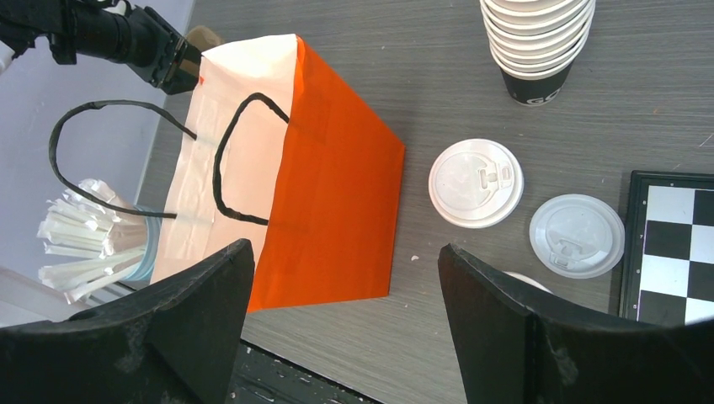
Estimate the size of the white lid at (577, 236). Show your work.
Actual span ≈ 9.2 cm
Edges: (577, 194), (577, 278)
Span in pixels = 278 - 194 = 84 px
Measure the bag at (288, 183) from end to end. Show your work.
Actual span ≈ 20.4 cm
Edges: (265, 308), (313, 50)
Span in pixels = √((313 - 265)² + (308 - 50)²) = 262 px
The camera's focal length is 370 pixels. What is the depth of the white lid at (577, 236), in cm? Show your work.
Depth = focal length × actual span / span in pixels = 370 × 9.2 / 84 = 40.5 cm
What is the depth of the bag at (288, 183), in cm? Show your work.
Depth = focal length × actual span / span in pixels = 370 × 20.4 / 262 = 28.8 cm
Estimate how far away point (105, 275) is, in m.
0.46
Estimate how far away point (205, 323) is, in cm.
10.1
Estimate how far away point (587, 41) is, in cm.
43.9
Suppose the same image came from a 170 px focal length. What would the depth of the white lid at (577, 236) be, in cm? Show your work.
Depth = focal length × actual span / span in pixels = 170 × 9.2 / 84 = 18.6 cm
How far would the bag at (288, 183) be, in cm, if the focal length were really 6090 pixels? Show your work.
Depth = focal length × actual span / span in pixels = 6090 × 20.4 / 262 = 474.2 cm
